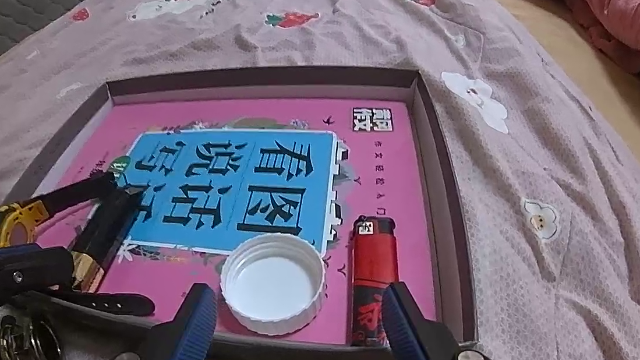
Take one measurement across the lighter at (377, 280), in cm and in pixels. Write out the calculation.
Actual span ~ 2.2 cm
Edges: (351, 280), (397, 281)
Span in the image = sqrt((397 - 351)**2 + (281 - 280)**2) = 46 px
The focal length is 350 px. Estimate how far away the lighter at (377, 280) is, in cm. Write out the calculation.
Depth = focal length * actual span / span in the image = 350 * 2.2 / 46 = 16.7 cm
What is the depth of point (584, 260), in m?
0.17
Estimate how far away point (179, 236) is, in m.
0.20
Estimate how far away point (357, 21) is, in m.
0.42
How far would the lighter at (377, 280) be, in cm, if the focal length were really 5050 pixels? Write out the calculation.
Depth = focal length * actual span / span in the image = 5050 * 2.2 / 46 = 241.5 cm
